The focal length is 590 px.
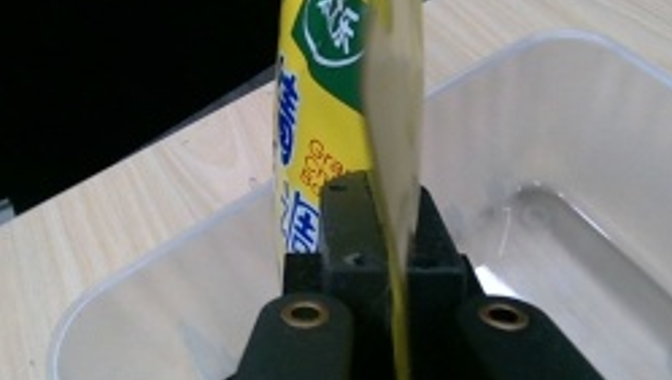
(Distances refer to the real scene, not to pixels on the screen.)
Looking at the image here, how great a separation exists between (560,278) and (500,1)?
0.203 m

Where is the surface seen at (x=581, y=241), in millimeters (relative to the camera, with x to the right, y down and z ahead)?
(115, 24, 282)

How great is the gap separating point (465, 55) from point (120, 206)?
23.0cm

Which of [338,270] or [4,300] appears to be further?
[4,300]

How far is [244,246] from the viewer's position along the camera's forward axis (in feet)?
0.744

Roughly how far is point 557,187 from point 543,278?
0.048 metres

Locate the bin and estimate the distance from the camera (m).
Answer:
[630,203], 0.264 m

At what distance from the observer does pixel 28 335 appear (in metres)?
0.303

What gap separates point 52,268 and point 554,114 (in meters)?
0.276

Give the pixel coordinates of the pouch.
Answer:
[346,14]

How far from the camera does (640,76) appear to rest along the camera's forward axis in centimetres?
22.3

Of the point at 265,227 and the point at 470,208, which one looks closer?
the point at 265,227

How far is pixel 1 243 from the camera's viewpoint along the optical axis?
34.2 cm

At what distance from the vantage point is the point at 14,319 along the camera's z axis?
1.018 ft

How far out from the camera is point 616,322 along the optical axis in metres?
0.260

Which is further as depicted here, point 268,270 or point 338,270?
point 268,270

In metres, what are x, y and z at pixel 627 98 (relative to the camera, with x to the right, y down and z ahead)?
(0.114, -0.036, 0.233)

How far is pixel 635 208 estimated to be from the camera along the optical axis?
26.2 centimetres

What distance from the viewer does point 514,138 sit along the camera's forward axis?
10.96 inches
